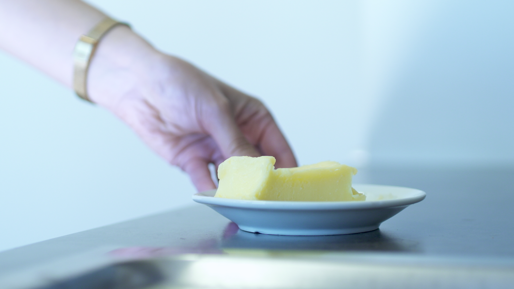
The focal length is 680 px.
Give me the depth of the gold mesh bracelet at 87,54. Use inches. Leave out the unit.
20
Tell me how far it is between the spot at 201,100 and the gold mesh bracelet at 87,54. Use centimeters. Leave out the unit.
9
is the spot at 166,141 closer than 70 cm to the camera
yes
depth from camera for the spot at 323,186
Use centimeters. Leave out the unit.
28
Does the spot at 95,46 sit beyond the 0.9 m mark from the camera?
no
